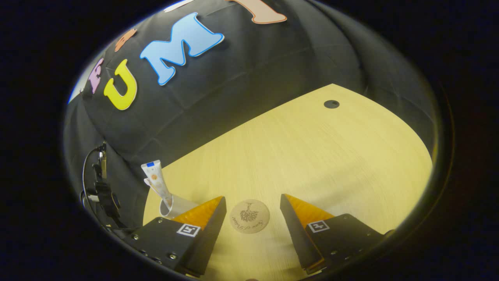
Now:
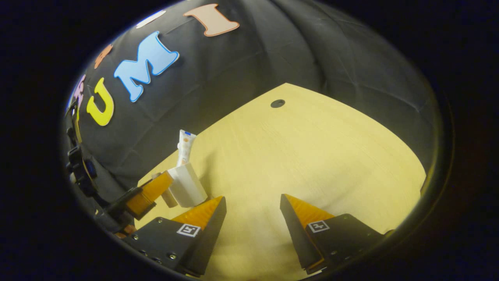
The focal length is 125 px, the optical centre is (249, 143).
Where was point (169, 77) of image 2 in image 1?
[209, 60]
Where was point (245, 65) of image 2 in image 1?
[295, 58]
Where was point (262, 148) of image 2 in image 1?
[322, 150]
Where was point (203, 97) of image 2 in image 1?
[248, 86]
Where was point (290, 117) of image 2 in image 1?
[346, 119]
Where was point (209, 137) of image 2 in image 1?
[252, 132]
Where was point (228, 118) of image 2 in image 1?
[273, 113]
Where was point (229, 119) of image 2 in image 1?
[275, 114]
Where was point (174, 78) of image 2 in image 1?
[216, 61]
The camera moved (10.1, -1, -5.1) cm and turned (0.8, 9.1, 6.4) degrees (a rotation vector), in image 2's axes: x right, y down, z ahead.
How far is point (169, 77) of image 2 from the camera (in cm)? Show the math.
In image 1: (209, 60)
Lens distortion: too large to triangulate
Estimated depth ≈ 38.4 cm
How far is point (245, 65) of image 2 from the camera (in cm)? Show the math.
In image 1: (295, 58)
Lens distortion: too large to triangulate
Estimated depth ≈ 45.5 cm
